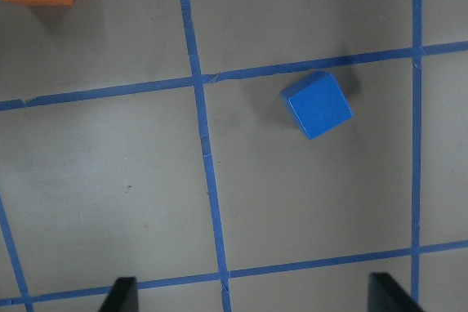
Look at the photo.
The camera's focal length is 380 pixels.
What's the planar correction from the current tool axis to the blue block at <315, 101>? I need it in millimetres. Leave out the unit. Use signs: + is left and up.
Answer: (-77, 77)
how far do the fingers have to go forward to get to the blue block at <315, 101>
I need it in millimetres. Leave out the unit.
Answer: 215
